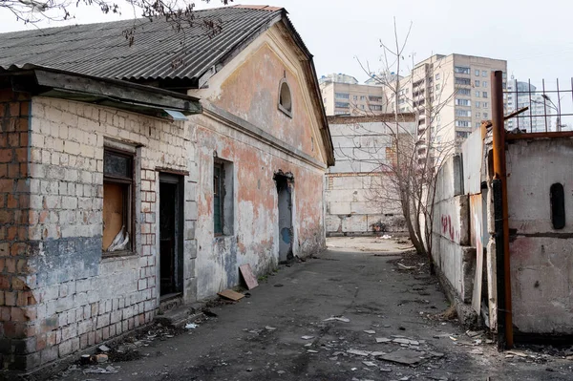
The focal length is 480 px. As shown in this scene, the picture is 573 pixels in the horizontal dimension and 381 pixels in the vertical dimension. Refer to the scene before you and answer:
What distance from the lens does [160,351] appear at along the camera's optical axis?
5.72 meters

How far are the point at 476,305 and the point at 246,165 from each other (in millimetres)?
5814

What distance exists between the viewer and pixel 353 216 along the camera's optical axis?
96.9 feet

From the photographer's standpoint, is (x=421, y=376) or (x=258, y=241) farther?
(x=258, y=241)

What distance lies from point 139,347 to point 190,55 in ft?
17.0

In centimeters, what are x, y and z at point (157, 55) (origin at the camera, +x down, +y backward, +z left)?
(-246, -878, 236)

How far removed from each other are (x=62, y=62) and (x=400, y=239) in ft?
64.8

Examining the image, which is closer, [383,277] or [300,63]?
[383,277]

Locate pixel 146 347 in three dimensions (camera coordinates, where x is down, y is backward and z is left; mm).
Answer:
(1926, -5918, 1721)

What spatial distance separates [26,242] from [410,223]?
13.7 metres

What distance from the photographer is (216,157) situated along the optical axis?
29.8 ft

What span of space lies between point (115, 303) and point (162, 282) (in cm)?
176

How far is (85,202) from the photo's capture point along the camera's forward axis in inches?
217

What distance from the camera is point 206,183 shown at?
8609 millimetres

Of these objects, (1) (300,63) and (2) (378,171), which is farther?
(2) (378,171)

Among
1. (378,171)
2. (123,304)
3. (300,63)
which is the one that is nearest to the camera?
(123,304)

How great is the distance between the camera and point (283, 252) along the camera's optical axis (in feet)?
47.6

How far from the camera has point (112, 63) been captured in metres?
8.59

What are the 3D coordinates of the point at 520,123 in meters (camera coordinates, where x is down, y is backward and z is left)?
(-0.93, -6.70, -3.26)

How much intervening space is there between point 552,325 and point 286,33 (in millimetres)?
9718

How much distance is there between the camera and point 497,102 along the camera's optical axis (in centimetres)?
561

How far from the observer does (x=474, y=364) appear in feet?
16.7

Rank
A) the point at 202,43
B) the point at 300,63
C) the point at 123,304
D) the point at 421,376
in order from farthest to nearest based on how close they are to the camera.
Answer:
1. the point at 300,63
2. the point at 202,43
3. the point at 123,304
4. the point at 421,376
